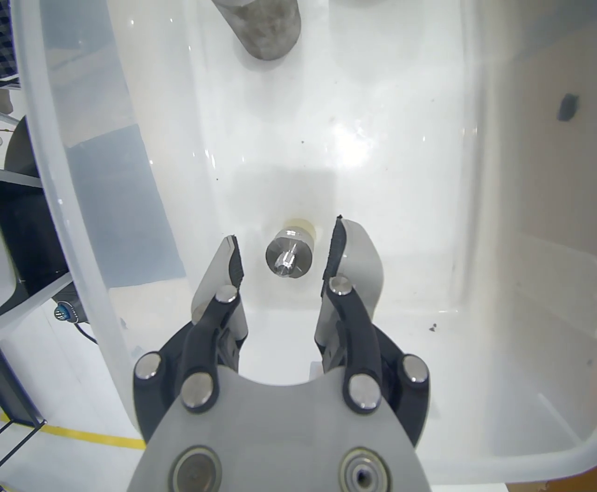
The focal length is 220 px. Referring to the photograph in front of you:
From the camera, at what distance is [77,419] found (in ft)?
3.753

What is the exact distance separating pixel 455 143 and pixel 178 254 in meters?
0.200

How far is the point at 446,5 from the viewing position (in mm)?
108

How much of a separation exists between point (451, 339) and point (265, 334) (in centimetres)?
14.3

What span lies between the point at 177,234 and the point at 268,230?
0.228 feet

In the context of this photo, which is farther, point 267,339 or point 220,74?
point 267,339

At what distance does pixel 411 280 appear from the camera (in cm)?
15.3

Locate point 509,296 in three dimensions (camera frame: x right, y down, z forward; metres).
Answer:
(0.144, 0.040, 0.141)

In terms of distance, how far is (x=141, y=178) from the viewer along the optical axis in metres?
0.154

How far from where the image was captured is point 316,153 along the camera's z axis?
14.1 cm

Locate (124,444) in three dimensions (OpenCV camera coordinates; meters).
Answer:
(-0.995, 1.217, 1.172)

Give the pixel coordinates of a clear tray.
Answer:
(70, 186)

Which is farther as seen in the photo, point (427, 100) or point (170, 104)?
point (170, 104)

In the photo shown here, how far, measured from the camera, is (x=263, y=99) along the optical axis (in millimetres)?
137

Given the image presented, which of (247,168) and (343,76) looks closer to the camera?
(343,76)

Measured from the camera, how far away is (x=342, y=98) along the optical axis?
0.427 feet

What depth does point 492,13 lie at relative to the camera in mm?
98

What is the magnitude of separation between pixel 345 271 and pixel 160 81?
166 mm
